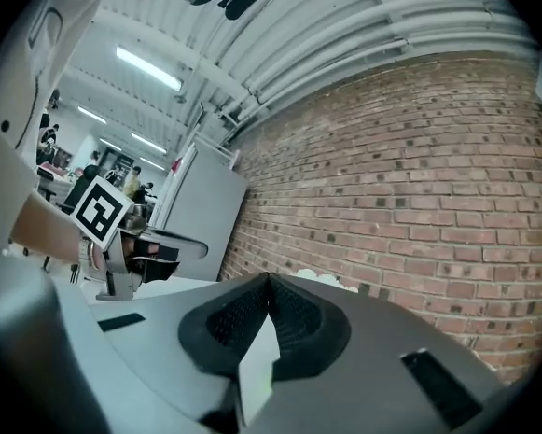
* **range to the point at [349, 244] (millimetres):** 544
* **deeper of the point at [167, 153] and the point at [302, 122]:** point at [167, 153]
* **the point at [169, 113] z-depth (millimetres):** 2240
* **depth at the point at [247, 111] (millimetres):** 1496
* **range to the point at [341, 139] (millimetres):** 710
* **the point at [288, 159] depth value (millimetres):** 1003
